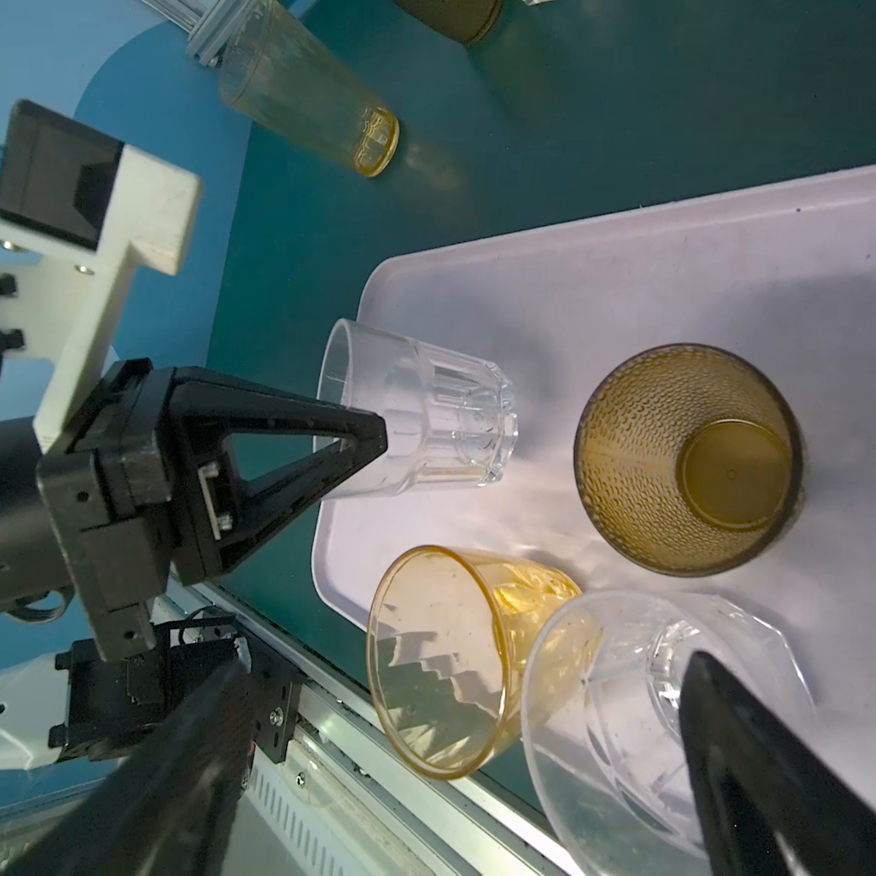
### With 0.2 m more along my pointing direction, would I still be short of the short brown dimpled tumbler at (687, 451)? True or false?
False

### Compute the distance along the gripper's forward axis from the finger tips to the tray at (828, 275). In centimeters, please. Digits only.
15.1

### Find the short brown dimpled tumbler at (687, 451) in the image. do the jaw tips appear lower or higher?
Lower

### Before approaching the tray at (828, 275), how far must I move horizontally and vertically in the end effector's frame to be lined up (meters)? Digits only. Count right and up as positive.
0.164, 0.037

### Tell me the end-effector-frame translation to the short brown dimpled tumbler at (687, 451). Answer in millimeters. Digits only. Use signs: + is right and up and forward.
112, -37, 135

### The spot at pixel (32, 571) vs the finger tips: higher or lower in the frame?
Higher

